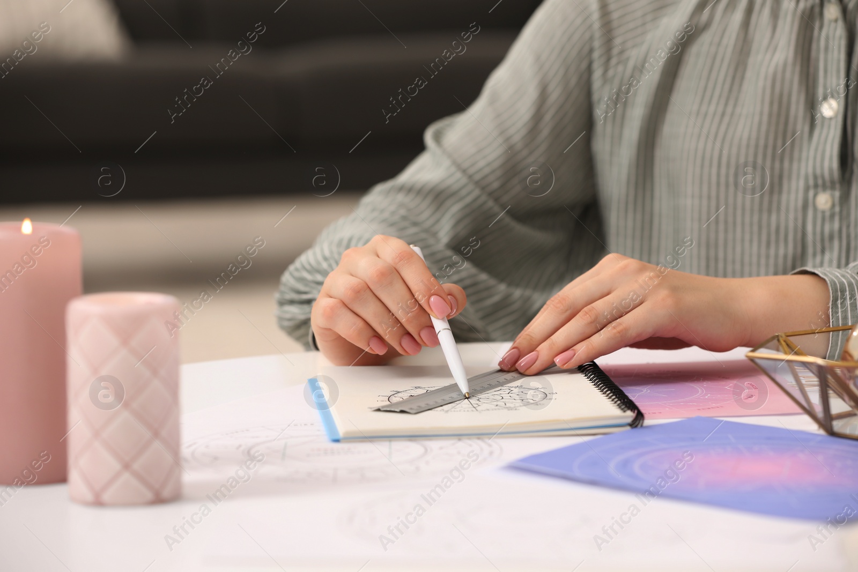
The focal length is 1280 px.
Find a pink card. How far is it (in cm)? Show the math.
Pixel: (701, 390)
Edges: (601, 368), (797, 406)
Size in pixels = √((797 − 601)² + (406 − 368)²) = 200 px
Actual size ≈ 13.6 cm
Depth = focal length × actual size / size in pixels = 1280 × 13.6 / 200 = 87.0 cm
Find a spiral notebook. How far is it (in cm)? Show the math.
Pixel: (475, 413)
Edges: (308, 400), (637, 408)
Size in pixels = √((637 − 308)² + (408 − 400)²) = 329 px
Actual size ≈ 21.1 cm
Depth = focal length × actual size / size in pixels = 1280 × 21.1 / 329 = 82.1 cm
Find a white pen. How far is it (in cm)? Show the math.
Pixel: (448, 346)
Edges: (412, 244), (467, 397)
Size in pixels = √((467 − 412)² + (397 − 244)²) = 163 px
Actual size ≈ 11.0 cm
Depth = focal length × actual size / size in pixels = 1280 × 11.0 / 163 = 86.4 cm
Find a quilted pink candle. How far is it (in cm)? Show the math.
Pixel: (123, 398)
Edges: (121, 293), (124, 503)
Size in pixels = √((124 − 121)² + (503 − 293)²) = 210 px
Actual size ≈ 10.7 cm
Depth = focal length × actual size / size in pixels = 1280 × 10.7 / 210 = 65.2 cm
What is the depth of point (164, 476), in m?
0.67
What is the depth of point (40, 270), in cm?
67.7
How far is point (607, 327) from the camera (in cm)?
91.5
